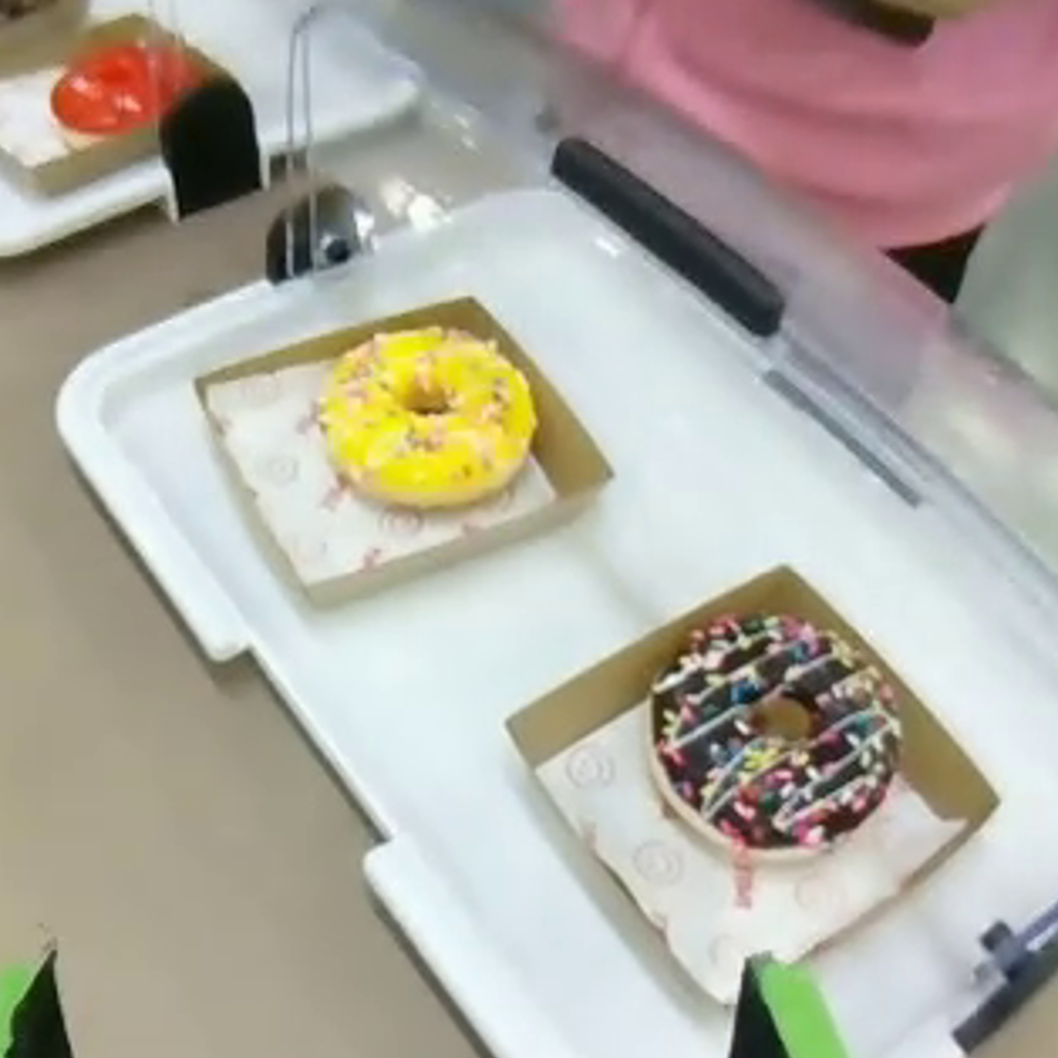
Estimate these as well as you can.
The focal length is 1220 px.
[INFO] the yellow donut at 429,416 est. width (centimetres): 9.1
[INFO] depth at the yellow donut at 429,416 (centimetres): 53.9
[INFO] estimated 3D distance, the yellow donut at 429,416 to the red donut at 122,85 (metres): 0.319
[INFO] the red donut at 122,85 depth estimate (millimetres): 667
